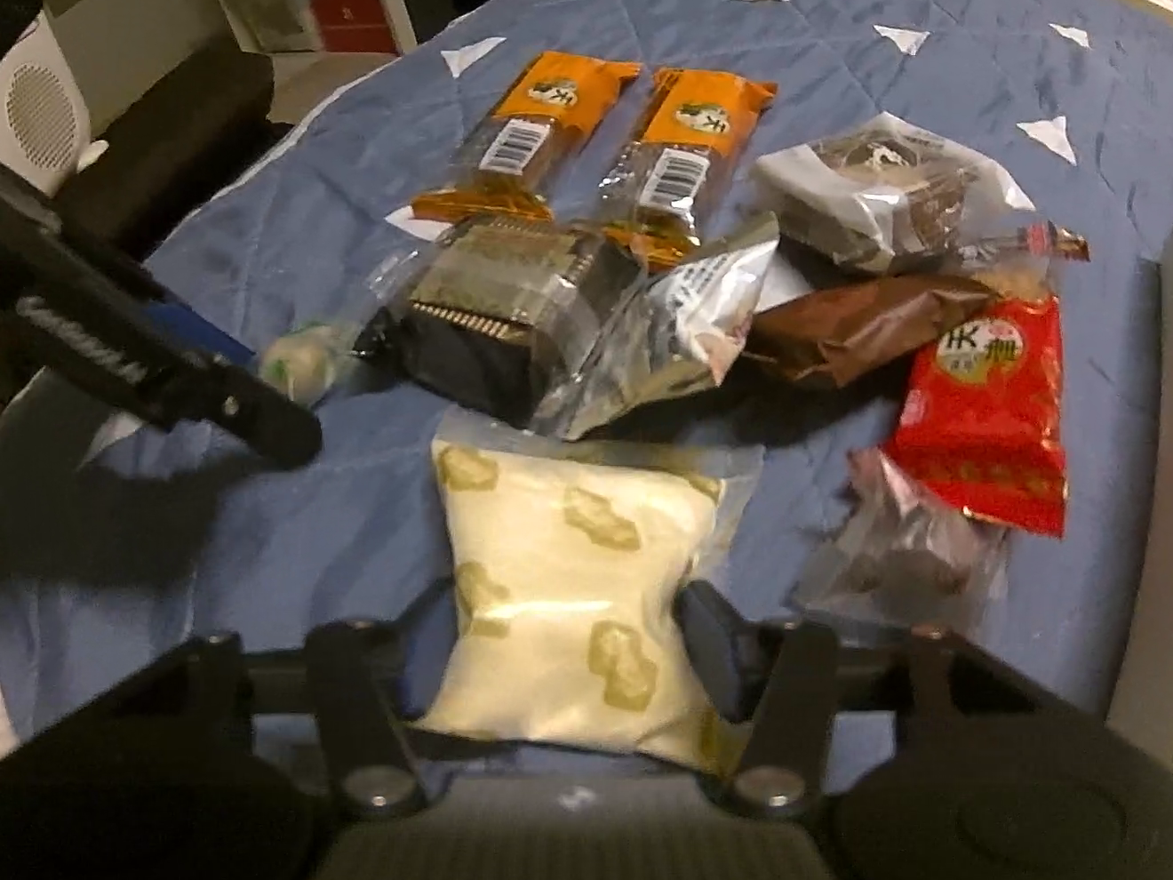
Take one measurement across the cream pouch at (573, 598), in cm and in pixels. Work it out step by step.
True size ≈ 6.2 cm
Edge pixels: (566, 744), (581, 460)
Size in the image = √((581 - 566)² + (744 - 460)²) = 284 px
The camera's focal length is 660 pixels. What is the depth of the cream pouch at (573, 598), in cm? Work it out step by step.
Depth = focal length · true size / size in the image = 660 · 6.2 / 284 = 14.4 cm
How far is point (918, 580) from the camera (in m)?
0.138
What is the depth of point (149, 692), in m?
0.069
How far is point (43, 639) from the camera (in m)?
0.174
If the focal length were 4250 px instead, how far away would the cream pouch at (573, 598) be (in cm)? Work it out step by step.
Depth = focal length · true size / size in the image = 4250 · 6.2 / 284 = 92.8 cm
